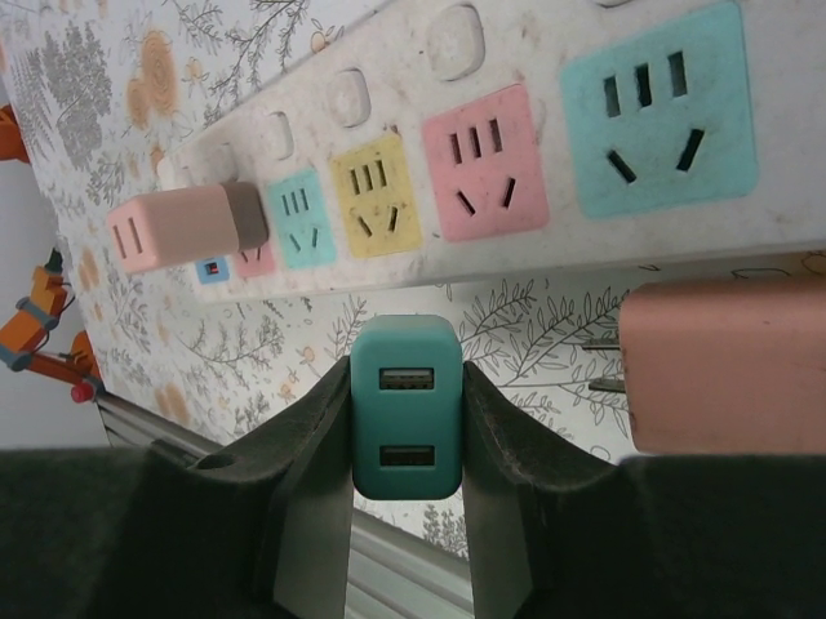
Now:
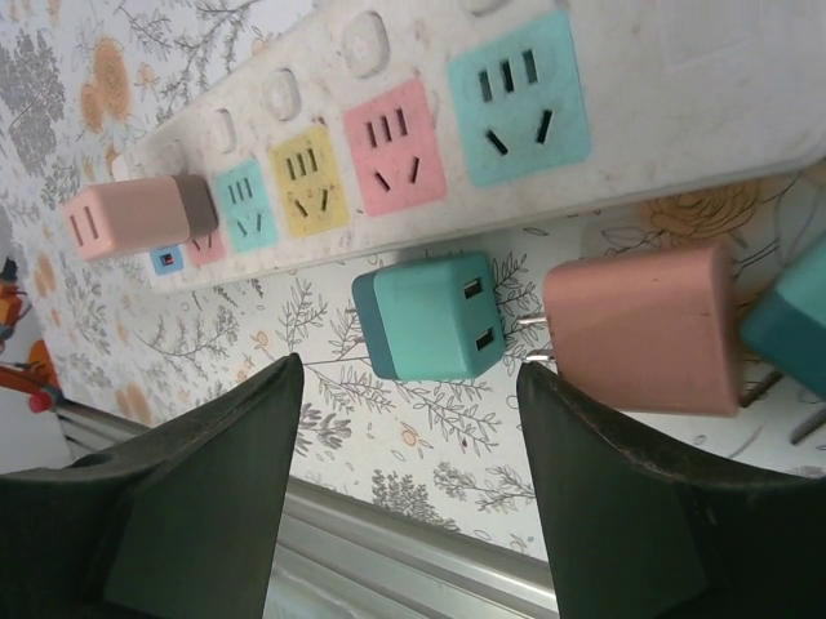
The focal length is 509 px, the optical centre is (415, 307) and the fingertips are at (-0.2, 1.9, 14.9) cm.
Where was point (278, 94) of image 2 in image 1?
[344, 98]
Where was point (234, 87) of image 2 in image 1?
[293, 87]
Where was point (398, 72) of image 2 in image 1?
[495, 76]
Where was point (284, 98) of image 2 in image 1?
[351, 102]
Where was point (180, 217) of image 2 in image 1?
[229, 229]
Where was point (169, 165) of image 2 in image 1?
[218, 170]
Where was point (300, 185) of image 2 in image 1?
[365, 200]
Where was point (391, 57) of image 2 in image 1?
[487, 58]
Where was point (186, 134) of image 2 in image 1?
[237, 137]
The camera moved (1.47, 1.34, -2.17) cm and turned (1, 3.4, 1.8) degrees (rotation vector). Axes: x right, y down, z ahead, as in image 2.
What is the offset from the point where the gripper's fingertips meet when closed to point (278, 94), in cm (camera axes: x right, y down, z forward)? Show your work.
Match in image 1: (344, 98)
Lens distortion: small
Without the rotation = (344, 98) rotated by (-1, -3.4, -1.8) degrees = (307, 109)
Disparity in x = 307 − 278 = 29 px
Pixels from centre = 307 − 415 = -108 px
Depth = (focal length × move right − pixels from centre × move ahead) / disparity = (509 × 1.47 − (-108) × (-2.17)) / 29 = (748.23 − 234.36) / 29 = 513.87 / 29 = 17.7 cm
Right of the camera = (x − centre x) × depth / focal length = (278 − 415) × 17.7 / 509 = -4.8 cm
Down from the camera = (y − centre y) × depth / focal length = (94 − 307) × 17.7 / 509 = -7.4 cm
From the fingertips = (right, down, depth) − fingertips = (-4.8, -7.4, 17.7) − (-0.2, 1.9, 14.9) = (-4.6, -9.3, 2.8) cm
If I closed now, would that point be between the fingertips? no
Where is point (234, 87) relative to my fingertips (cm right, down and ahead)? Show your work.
Match in image 1: (293, 87)
Lens distortion: small
Without the rotation = (293, 87) rotated by (-1, -3.4, -1.8) degrees = (255, 98)
Disparity in x = 255 − 234 = 21 px
Pixels from centre = 255 − 415 = -160 px
Depth = (focal length × move right − pixels from centre × move ahead) / disparity = (509 × 1.47 − (-160) × (-2.17)) / 21 = (748.23 − 347.2) / 21 = 401.03 / 21 = 19.1 cm
Right of the camera ≈ -6.9 cm
Down from the camera ≈ -8.4 cm
From the fingertips = (right, down, depth) − fingertips = (-6.9, -8.4, 19.1) − (-0.2, 1.9, 14.9) = (-6.7, -10.3, 4.2) cm
If I closed now, would that point be between the fingertips? no
